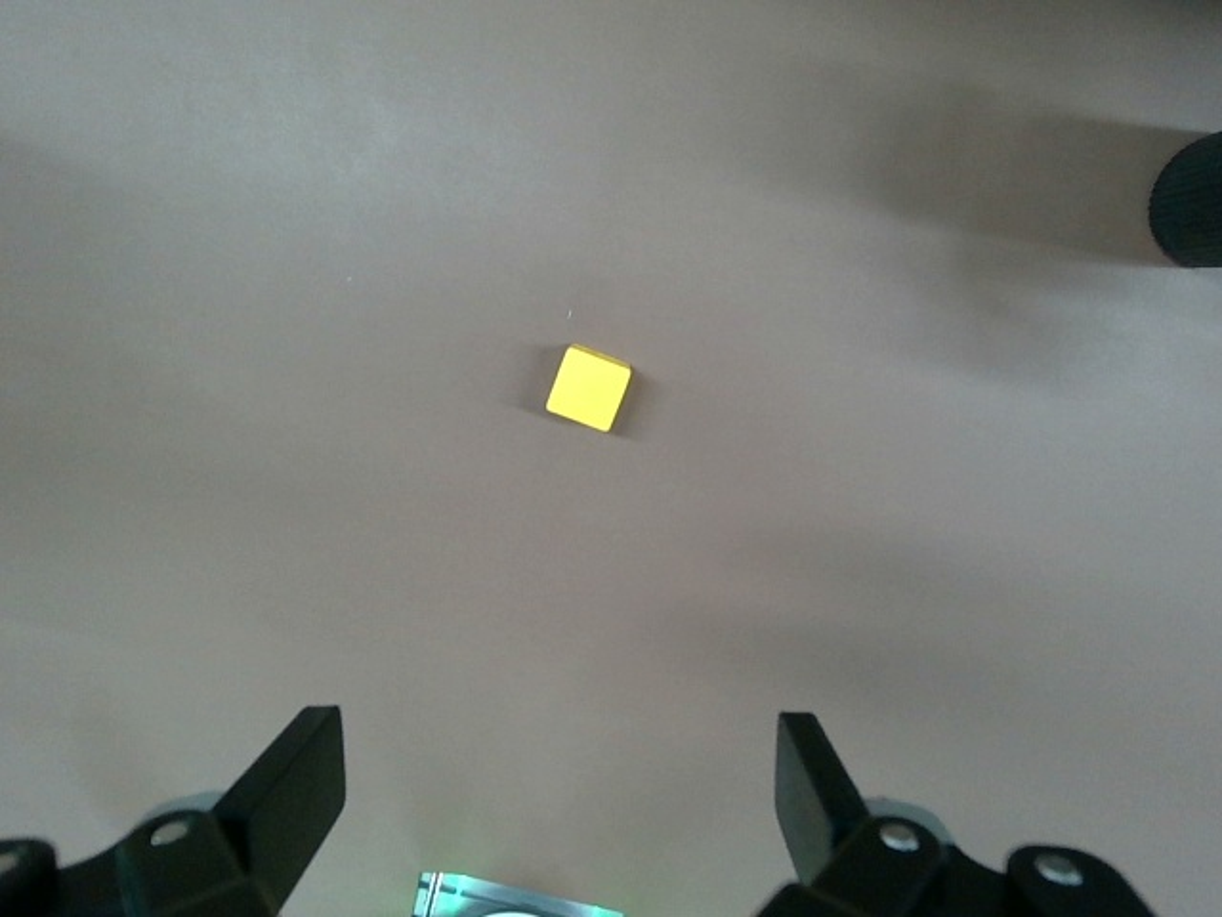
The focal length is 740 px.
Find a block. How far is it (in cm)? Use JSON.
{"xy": [592, 381], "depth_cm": 53.6}
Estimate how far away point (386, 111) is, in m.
0.546
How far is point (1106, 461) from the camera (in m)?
0.589
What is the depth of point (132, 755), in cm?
66.4
